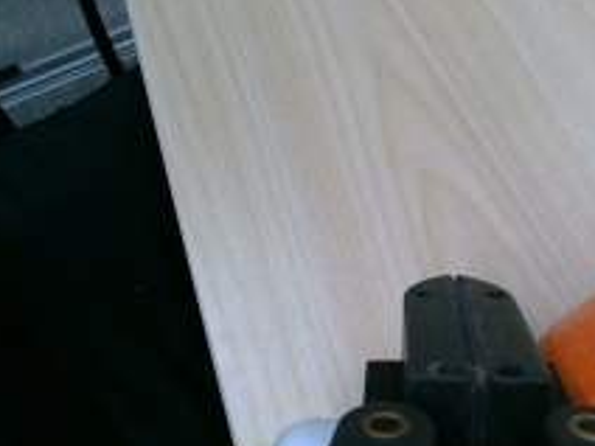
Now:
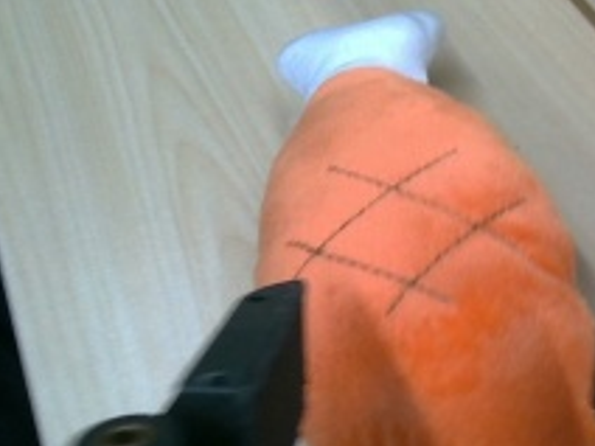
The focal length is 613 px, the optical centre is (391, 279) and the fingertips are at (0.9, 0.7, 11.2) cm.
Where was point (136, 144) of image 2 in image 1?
[365, 170]
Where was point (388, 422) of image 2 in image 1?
out of view
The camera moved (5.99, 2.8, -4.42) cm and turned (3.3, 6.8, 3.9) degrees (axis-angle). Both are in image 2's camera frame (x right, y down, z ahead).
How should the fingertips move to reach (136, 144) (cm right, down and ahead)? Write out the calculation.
Match in image 1: (365, 170)
Lens distortion: small
With the camera's turn undone = (365, 170) rotated by (-3.3, -6.8, -3.9) degrees = (286, 209)
Shift in x = 286 - 136 = 150 px
Pixels from centre = 286 - 391 = -105 px
Depth = (focal length × move right - pixels from centre × move ahead) / shift = (613 × 5.99 - (-105) × (-4.42)) / 150 = (3671.87 - 464.1) / 150 = 3207.77 / 150 = 21.4 cm
Right of the camera = (x - centre x) × depth / focal length = (136 - 391) × 21.4 / 613 = -8.9 cm
Down from the camera = (y - centre y) × depth / focal length = (144 - 279) × 21.4 / 613 = -4.7 cm
From the fingertips = (right, down, depth) - fingertips = (-8.9, -4.7, 21.4) - (0.9, 0.7, 11.2) = (-9.8, -5.4, 10.2) cm
Between the fingers? no
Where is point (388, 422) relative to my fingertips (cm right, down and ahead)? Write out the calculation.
Match in image 1: out of view, so can't triangulate
Depth ≈ 12.0 cm
Right of the camera = (x - centre x) × depth / focal length = (388 - 391) × 12.0 / 613 = -0.1 cm
Down from the camera = (y - centre y) × depth / focal length = (422 - 279) × 12.0 / 613 = 2.8 cm
From the fingertips = (right, down, depth) - fingertips = (-0.1, 2.8, 12.0) - (0.9, 0.7, 11.2) = (-1.0, 2.1, 0.8) cm
Between the fingers? no
